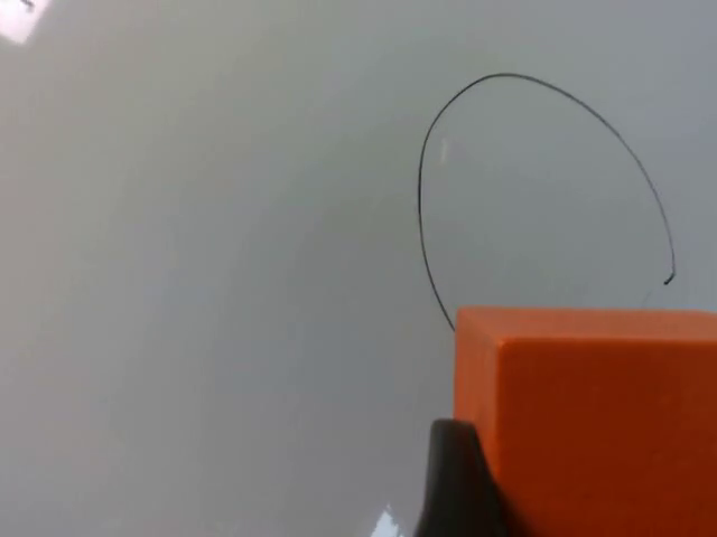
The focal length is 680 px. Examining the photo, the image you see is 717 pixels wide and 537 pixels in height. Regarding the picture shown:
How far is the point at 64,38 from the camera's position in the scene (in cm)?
29.6

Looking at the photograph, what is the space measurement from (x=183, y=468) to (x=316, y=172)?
0.134 meters

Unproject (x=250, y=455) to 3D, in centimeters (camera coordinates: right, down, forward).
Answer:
(-4.4, 6.9, 27.9)

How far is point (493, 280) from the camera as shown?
0.283m

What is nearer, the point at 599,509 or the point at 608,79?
the point at 599,509

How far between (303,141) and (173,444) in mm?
137

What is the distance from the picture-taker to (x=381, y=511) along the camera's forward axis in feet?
0.910

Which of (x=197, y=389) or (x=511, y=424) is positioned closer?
(x=511, y=424)

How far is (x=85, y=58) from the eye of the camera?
29.5 cm

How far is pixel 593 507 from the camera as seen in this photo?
0.094m

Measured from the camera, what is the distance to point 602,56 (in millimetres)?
291

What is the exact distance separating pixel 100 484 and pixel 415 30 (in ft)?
0.755

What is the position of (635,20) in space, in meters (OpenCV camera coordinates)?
(0.118, -0.114, 0.293)

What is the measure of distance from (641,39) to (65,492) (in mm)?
304

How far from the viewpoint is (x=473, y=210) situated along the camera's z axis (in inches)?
11.25

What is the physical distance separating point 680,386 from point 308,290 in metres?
0.201

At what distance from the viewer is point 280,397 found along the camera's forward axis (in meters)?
0.281

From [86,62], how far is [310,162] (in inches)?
4.16

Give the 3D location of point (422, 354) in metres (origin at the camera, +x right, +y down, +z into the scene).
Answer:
(0.027, 0.027, 0.282)

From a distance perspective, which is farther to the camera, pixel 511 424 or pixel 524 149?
pixel 524 149

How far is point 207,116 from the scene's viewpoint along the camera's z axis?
0.956 ft
